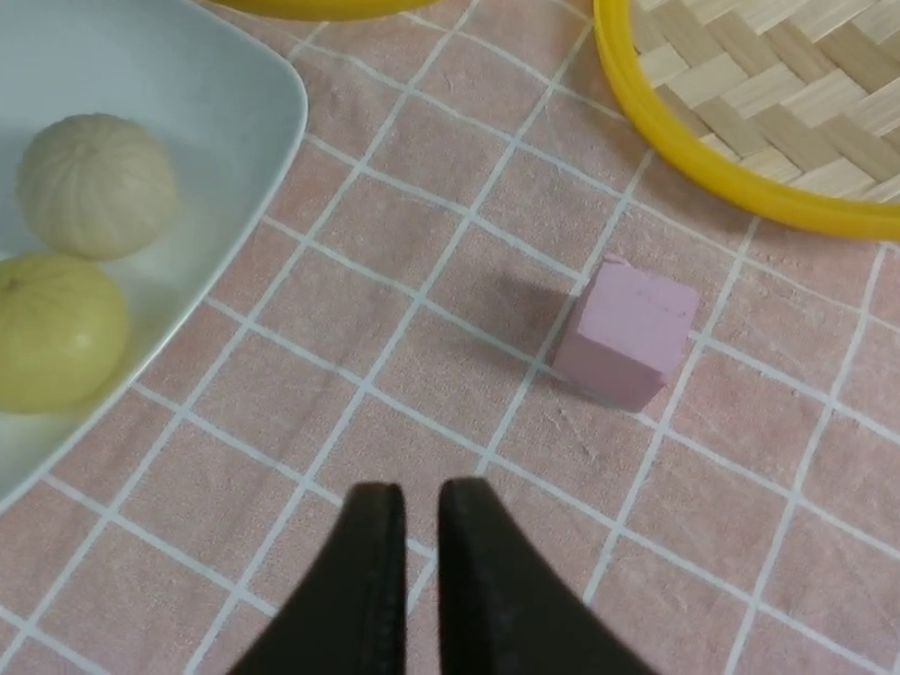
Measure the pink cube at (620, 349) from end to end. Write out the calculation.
True size ≈ 4.7 cm
Endpoints: (599, 399), (652, 273)
Size in pixels = √((652 - 599)² + (399 - 273)²) = 137 px
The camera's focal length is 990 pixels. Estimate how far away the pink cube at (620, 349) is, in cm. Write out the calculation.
Distance from the camera = focal length × true size / size in pixels = 990 × 4.7 / 137 = 34.0 cm
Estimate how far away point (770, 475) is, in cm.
33.8
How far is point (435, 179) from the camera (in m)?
0.38
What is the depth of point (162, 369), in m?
0.34
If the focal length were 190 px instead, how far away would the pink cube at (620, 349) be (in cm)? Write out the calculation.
Distance from the camera = focal length × true size / size in pixels = 190 × 4.7 / 137 = 6.5 cm
